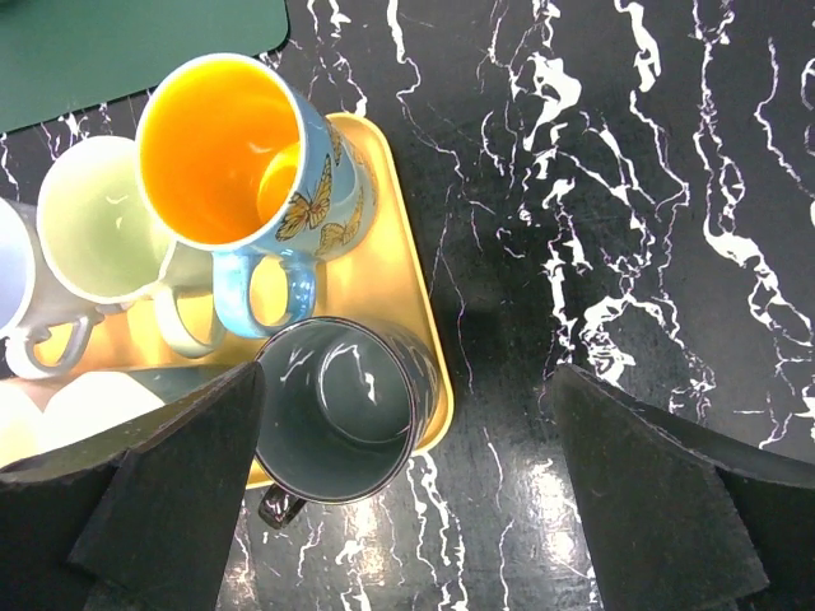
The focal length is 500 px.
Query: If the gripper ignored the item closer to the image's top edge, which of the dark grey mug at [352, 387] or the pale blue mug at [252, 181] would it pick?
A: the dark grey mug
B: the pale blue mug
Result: A: the dark grey mug
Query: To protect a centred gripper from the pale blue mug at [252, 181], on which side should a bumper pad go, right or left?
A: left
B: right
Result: A: left
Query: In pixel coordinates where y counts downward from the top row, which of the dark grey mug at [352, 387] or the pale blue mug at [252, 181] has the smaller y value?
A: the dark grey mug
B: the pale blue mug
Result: B: the pale blue mug
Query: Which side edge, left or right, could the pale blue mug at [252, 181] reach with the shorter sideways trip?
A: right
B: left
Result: B: left
